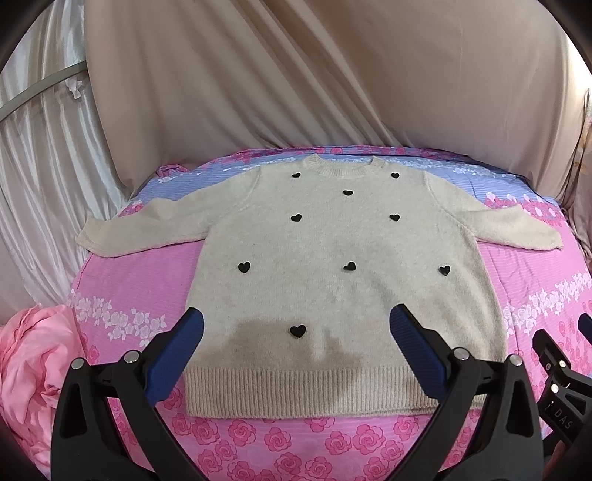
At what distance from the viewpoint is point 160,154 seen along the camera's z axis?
0.59 meters

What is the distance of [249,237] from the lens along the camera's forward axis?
385mm

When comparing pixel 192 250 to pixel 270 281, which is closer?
pixel 270 281

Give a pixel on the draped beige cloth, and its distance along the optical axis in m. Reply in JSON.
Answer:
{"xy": [296, 74], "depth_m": 0.423}

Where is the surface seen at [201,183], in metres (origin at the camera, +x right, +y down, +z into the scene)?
(-0.240, -0.150, 0.539)

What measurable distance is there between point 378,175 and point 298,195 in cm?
19.3

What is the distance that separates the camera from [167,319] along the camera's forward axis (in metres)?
0.30

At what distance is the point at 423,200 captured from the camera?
418 mm

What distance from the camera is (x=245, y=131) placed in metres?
0.58

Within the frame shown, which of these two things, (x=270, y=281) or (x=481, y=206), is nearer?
(x=270, y=281)

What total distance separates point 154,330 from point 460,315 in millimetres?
464

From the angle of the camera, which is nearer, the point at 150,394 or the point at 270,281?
the point at 150,394

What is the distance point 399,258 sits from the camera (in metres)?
0.33

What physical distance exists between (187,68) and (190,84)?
0.162ft

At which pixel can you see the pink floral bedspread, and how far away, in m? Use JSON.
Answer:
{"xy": [140, 281], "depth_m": 0.350}

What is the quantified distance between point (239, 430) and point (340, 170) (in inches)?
20.09

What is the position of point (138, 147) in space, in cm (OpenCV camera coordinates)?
(-43.6, -26.3, 48.7)

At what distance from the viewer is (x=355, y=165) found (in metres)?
0.50

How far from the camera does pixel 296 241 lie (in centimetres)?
37.3
